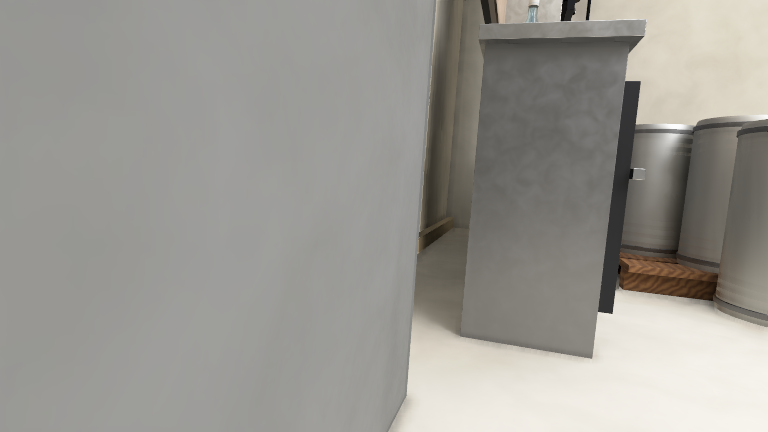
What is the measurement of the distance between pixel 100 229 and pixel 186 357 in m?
0.117

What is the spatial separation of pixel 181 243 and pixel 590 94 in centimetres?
145.4

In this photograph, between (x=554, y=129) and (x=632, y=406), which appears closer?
(x=632, y=406)

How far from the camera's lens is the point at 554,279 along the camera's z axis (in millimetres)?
1495

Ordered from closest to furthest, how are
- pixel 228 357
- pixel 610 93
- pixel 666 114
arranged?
pixel 228 357 → pixel 610 93 → pixel 666 114

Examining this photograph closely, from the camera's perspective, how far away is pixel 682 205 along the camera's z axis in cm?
276.6

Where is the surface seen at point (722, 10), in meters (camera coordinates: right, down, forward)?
(3.295, -2.000, 4.224)

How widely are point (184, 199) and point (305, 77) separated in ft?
0.647

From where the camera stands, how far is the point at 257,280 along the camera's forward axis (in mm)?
378

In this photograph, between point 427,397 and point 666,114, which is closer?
point 427,397

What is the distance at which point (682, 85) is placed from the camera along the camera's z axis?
14.324 ft

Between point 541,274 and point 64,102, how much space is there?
149.9cm

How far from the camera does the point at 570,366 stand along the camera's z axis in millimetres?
1406

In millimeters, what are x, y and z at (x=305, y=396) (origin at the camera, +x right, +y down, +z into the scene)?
(-90, 207, 497)

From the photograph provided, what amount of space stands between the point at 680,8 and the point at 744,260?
11.250 feet

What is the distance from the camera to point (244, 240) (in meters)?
0.354

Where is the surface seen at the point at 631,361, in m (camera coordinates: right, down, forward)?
(0.845, 0.496, 1.481)

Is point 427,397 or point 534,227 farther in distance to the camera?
point 534,227

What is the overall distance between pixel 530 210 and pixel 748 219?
53.25 inches

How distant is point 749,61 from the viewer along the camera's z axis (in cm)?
419.3

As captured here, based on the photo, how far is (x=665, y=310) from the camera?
2.148 metres

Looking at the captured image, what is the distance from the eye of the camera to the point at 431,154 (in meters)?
3.925

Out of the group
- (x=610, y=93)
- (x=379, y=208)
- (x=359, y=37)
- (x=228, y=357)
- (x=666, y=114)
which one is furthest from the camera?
(x=666, y=114)
